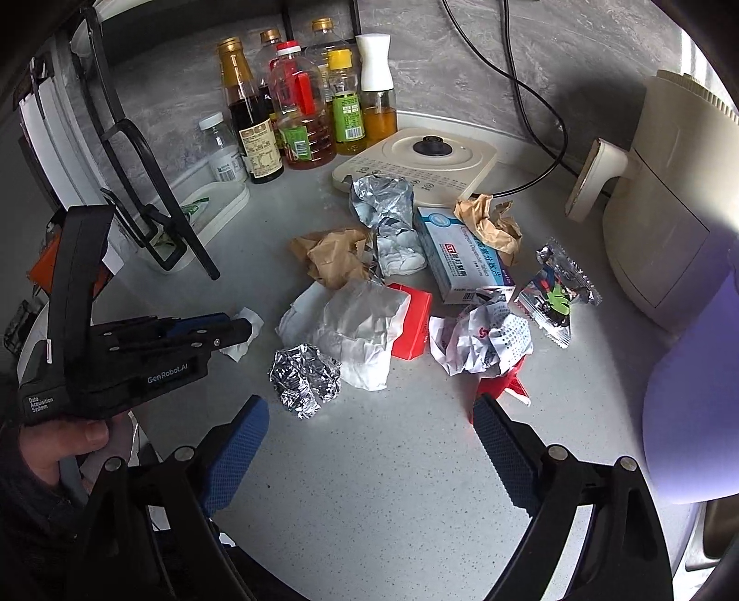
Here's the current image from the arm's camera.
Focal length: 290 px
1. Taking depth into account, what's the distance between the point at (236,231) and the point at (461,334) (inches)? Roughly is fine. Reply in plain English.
The 3D distance between the point at (236,231) and the point at (461,334) comes to 12 inches.
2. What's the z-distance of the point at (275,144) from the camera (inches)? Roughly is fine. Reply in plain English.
From the viewpoint of this photo, the point at (275,144) is 14 inches away.
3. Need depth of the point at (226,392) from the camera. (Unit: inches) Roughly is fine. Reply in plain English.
From the lens, the point at (226,392) is about 8 inches away.
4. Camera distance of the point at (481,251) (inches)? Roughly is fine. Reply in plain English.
The point at (481,251) appears at a camera distance of 9 inches.
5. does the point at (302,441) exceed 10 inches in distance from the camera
No
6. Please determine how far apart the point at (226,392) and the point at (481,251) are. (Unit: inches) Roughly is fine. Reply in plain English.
From the point at (226,392) to the point at (481,251) it is 10 inches.
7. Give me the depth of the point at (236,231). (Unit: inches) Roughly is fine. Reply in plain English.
The z-distance from the camera to the point at (236,231) is 13 inches.
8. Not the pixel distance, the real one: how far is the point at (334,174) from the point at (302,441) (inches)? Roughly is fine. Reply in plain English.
A string stretched from the point at (334,174) to the point at (302,441) would measure 12 inches.
